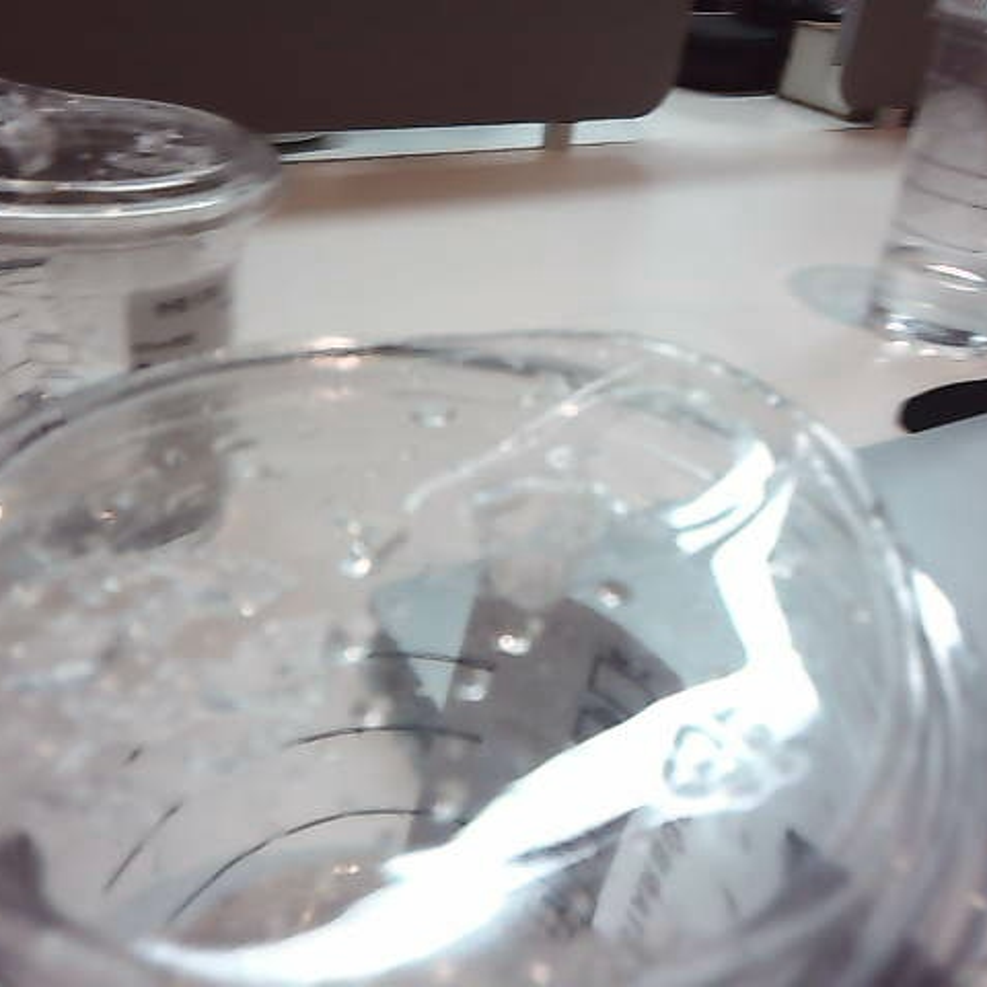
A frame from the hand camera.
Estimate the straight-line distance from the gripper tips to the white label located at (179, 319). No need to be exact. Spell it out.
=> Seven inches
